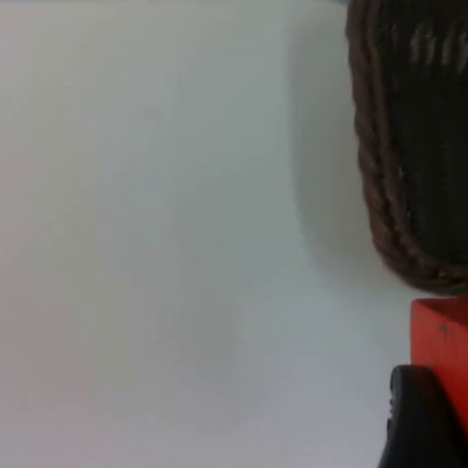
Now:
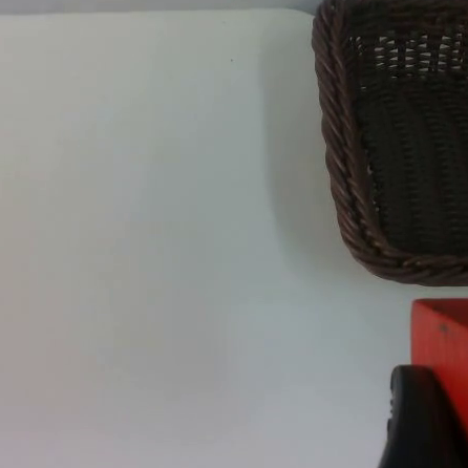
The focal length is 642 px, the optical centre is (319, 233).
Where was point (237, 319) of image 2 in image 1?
[257, 324]
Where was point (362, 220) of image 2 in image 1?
[395, 226]
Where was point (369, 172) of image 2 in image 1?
[401, 174]
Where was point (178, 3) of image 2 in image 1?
out of view
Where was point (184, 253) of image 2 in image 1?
[203, 252]
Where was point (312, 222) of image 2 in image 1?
[337, 223]
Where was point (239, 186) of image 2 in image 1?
[262, 182]
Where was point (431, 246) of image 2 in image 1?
[464, 253]
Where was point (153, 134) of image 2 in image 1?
[174, 125]
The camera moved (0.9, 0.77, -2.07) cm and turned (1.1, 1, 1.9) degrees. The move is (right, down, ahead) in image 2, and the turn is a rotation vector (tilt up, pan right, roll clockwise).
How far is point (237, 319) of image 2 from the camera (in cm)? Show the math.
Same point in image 1: (257, 324)
Lens distortion: small
Corrected for the turn = (257, 324) rotated by (-1.1, -1, -1.9) degrees = (249, 339)
Disparity in y = 339 - 319 = 20 px
Pixels from centre = 339 - 233 = 106 px
Depth = (focal length * move down - pixels from centre * move ahead) / disparity = (642 * 0.77 - 106 * (-2.07)) / 20 = (494.34 - (-219.42)) / 20 = 713.76 / 20 = 35.7 cm
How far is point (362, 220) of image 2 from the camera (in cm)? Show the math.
Same point in image 1: (395, 226)
Lens distortion: small
Corrected for the turn = (395, 226) rotated by (-1.1, -1, -1.9) degrees = (384, 236)
Disparity in x = 384 - 362 = 22 px
Pixels from centre = 384 - 319 = 65 px
Depth = (focal length * move right - pixels from centre * move ahead) / disparity = (642 * 0.9 - 65 * (-2.07)) / 22 = (577.8 - (-134.55)) / 22 = 712.35 / 22 = 32.4 cm
